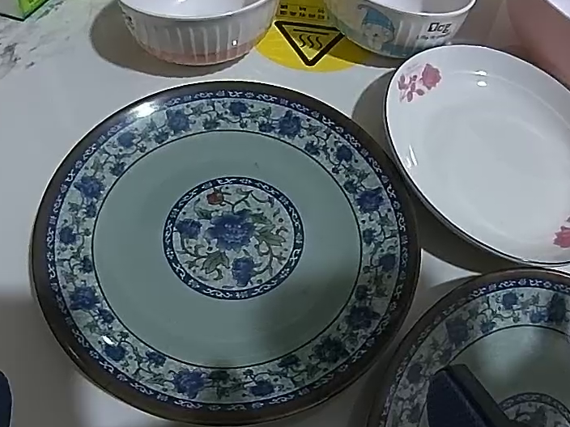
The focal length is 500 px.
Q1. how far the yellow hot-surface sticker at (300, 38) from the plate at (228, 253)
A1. Best guess: 18.9 cm.

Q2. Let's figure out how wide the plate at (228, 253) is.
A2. I'd estimate 19.4 cm.

